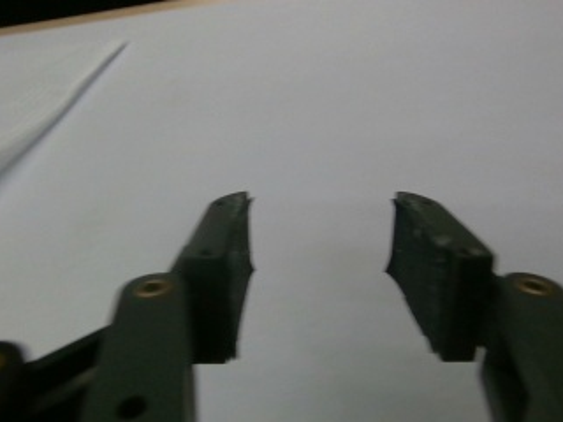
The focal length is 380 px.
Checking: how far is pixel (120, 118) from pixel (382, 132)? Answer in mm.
207 millimeters
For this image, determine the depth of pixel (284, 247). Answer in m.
0.178 meters
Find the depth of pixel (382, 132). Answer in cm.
21.0 centimeters
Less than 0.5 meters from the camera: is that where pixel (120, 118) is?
Yes
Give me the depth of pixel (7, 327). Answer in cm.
19.3 centimeters
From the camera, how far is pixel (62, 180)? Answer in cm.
26.8 centimeters
